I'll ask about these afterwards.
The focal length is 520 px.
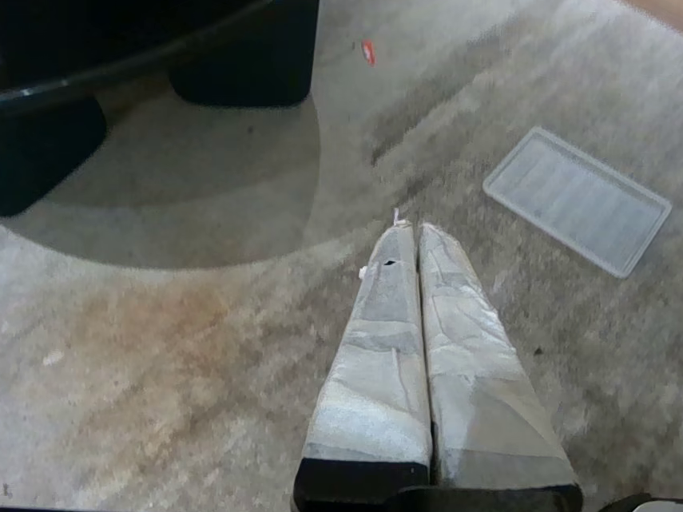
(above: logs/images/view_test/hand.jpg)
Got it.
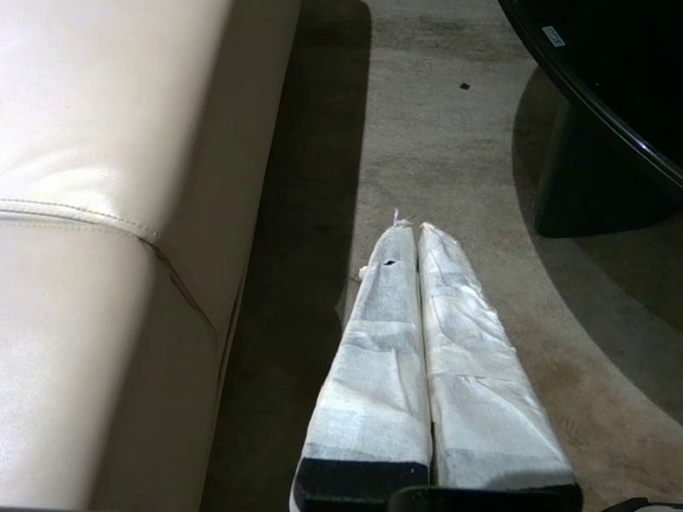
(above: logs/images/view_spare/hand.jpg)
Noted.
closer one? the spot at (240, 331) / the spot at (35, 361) The spot at (35, 361).
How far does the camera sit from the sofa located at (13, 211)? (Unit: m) Approximately 0.353 m.
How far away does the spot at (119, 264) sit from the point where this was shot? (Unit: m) Approximately 0.342 m.
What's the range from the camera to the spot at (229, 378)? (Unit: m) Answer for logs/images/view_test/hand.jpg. Approximately 0.719 m.
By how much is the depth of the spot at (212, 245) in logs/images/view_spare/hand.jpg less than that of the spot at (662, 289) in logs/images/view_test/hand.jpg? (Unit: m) 0.291 m.
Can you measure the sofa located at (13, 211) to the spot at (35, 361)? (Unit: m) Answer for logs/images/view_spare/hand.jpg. Approximately 0.115 m.
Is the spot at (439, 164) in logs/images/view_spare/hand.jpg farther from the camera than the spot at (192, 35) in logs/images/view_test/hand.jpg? Yep.
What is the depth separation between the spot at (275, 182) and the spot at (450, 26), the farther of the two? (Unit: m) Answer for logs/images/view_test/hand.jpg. Approximately 0.195 m.
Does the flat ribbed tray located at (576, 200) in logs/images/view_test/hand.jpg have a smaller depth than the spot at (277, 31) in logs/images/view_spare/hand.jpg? Nope.
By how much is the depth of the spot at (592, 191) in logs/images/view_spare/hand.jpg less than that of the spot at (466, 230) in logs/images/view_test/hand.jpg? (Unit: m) 0.114 m.
